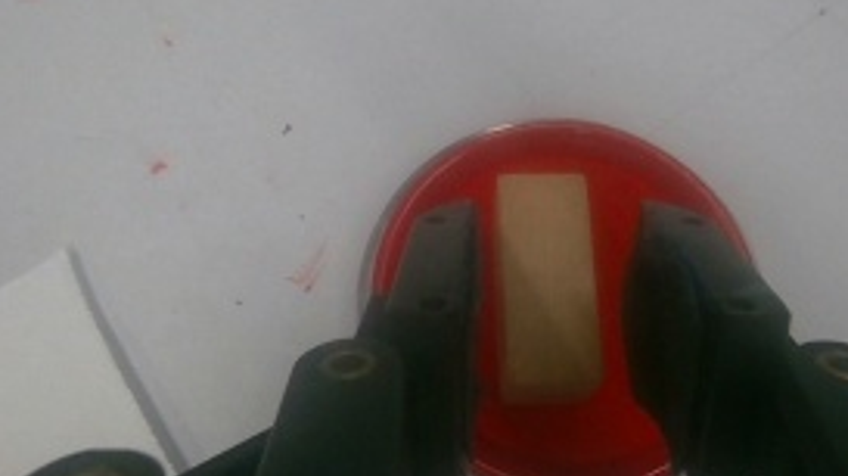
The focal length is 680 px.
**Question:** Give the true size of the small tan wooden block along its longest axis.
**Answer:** 34 mm

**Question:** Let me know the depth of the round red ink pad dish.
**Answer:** 120 mm

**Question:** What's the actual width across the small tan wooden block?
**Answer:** 14 mm

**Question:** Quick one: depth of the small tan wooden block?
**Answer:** 96 mm

